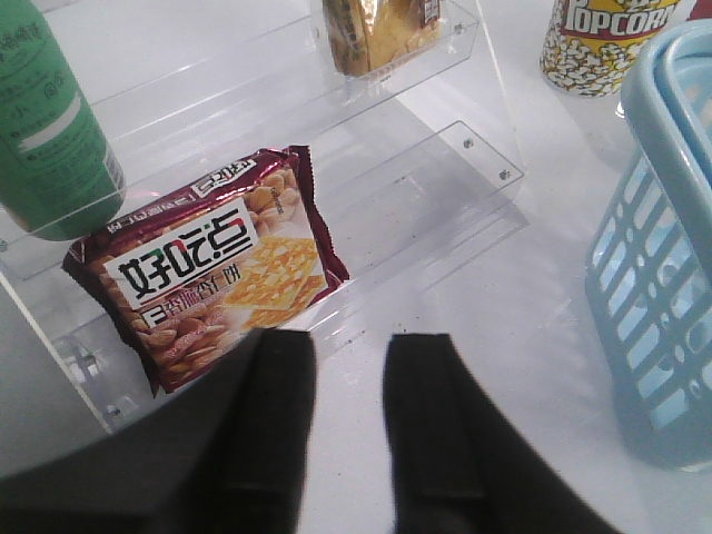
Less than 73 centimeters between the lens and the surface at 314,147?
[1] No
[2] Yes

[2] Yes

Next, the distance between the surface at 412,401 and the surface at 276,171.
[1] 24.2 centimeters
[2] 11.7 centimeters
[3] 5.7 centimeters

[1] 24.2 centimeters

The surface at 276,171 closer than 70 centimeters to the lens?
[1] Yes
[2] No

[1] Yes

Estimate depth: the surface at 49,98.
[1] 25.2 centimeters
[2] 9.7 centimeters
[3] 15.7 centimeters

[1] 25.2 centimeters

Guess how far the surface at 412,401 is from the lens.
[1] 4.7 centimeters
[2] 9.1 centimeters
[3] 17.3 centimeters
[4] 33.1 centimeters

[2] 9.1 centimeters

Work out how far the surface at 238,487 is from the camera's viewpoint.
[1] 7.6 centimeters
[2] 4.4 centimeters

[1] 7.6 centimeters

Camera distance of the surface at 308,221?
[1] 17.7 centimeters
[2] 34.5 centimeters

[2] 34.5 centimeters

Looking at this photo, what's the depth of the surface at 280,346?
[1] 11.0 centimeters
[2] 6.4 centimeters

[1] 11.0 centimeters

